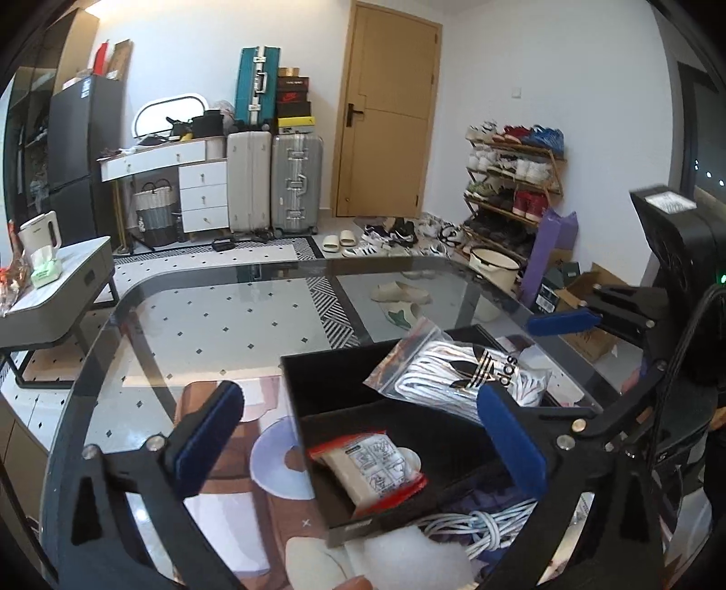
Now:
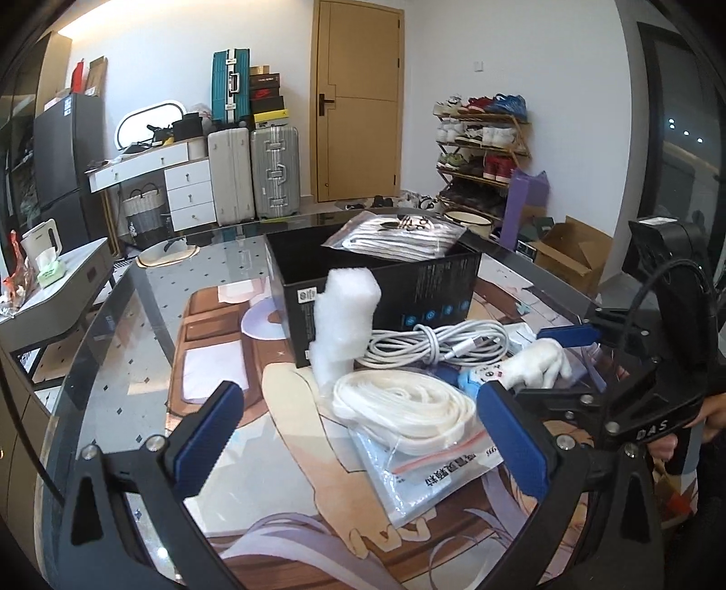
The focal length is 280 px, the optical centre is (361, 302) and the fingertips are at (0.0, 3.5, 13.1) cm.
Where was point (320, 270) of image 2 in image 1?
[350, 399]
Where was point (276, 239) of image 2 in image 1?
[296, 365]
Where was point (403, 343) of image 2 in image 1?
[458, 532]
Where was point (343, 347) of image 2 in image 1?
out of view
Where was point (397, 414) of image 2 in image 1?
out of view
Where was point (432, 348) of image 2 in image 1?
[492, 543]
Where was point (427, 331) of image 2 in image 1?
[487, 521]
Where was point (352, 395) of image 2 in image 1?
out of view
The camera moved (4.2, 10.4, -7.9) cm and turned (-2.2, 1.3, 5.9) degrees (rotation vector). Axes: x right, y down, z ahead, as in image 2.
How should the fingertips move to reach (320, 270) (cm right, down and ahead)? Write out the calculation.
Same point in image 1: (350, 399)
Lens distortion: small
Corrected for the turn = (350, 399) rotated by (2.2, -1.3, -5.9) degrees = (353, 388)
Parallax in y = 388 − 270 = 118 px
Pixels from centre = 388 − 302 = 86 px
Depth = (focal length × move down − pixels from centre × move ahead) ÷ parallax = (280 × 10.4 − 86 × (-7.9)) ÷ 118 = (2912 − (-679.4)) ÷ 118 = 3591.4 ÷ 118 = 30.4 cm
Right of the camera = (x − centre x) × depth ÷ focal length = (320 − 361) × 30.4 ÷ 280 = -4.5 cm
Down from the camera = (y − centre y) × depth ÷ focal length = (270 − 302) × 30.4 ÷ 280 = -3.5 cm
From the fingertips = (right, down, depth) − fingertips = (-4.5, -3.5, 30.4) − (0.0, 3.5, 13.1) = (-4.5, -7.0, 17.3) cm
Would the fingertips close on that exact spot? no
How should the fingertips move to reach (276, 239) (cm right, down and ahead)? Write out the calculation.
Same point in image 1: (296, 365)
Lens distortion: small
Corrected for the turn = (296, 365) rotated by (2.2, -1.3, -5.9) degrees = (296, 361)
Parallax in y = 361 − 239 = 122 px
Pixels from centre = 361 − 302 = 59 px
Depth = (focal length × move down − pixels from centre × move ahead) ÷ parallax = (280 × 10.4 − 59 × (-7.9)) ÷ 122 = (2912 − (-466.1)) ÷ 122 = 3378.1 ÷ 122 = 27.7 cm
Right of the camera ≈ -8.9 cm
Down from the camera ≈ -6.5 cm
From the fingertips = (right, down, depth) − fingertips = (-8.9, -6.5, 27.7) − (0.0, 3.5, 13.1) = (-8.9, -10.0, 14.6) cm
Would the fingertips close on that exact spot? no
